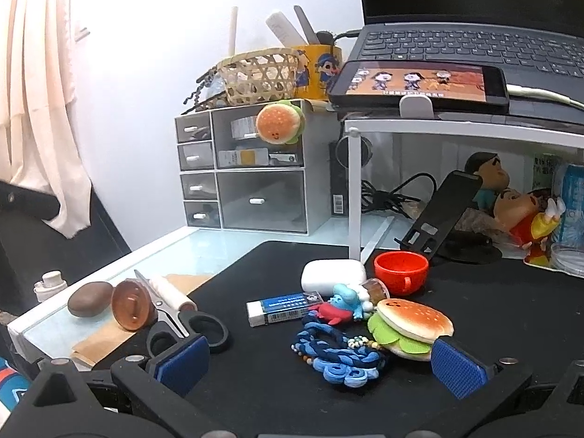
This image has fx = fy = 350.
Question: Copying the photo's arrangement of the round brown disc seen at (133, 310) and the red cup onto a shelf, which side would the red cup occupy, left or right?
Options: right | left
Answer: right

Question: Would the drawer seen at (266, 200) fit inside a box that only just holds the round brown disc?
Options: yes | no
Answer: no

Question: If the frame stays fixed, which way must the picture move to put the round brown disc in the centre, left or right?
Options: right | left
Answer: right

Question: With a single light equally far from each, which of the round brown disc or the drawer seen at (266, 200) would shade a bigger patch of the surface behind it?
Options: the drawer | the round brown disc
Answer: the drawer

